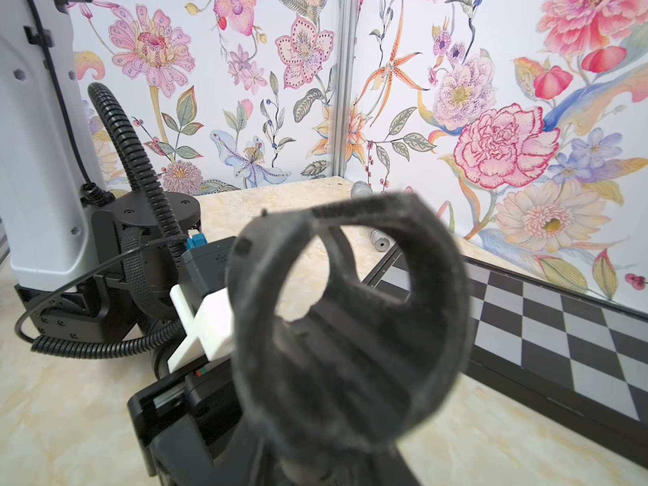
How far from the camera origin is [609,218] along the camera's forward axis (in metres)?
0.383

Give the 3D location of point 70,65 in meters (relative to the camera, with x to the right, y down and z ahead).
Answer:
(-0.176, -0.115, 0.178)

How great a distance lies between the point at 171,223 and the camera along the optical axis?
16.0 cm

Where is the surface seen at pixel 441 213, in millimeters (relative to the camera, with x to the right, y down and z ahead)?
(247, -60, 592)

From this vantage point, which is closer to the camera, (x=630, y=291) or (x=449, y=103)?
(x=630, y=291)

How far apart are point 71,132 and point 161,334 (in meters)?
0.147

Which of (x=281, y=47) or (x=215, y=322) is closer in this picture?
(x=215, y=322)

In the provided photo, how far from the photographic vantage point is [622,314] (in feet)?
1.032

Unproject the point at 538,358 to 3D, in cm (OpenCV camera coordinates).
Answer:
(19.2, 9.6, 26.0)

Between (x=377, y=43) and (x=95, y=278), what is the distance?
699mm

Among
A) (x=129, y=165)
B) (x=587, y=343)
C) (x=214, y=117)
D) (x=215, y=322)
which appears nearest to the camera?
(x=215, y=322)

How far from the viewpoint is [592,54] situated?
0.356m

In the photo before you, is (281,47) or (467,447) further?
(281,47)

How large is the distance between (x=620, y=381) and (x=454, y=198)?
36.5 cm

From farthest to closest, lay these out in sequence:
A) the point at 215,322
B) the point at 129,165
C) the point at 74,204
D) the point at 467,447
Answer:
the point at 467,447 > the point at 74,204 > the point at 129,165 > the point at 215,322

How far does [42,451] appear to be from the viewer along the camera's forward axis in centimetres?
20.1

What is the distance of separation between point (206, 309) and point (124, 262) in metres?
0.094

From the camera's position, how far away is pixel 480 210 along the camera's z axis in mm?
521

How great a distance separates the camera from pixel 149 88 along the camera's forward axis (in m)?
0.547

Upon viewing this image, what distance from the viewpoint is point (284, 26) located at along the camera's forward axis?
62.6 cm

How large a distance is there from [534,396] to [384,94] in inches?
23.75

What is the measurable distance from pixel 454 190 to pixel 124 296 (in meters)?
0.556

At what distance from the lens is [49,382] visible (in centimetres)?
24.4
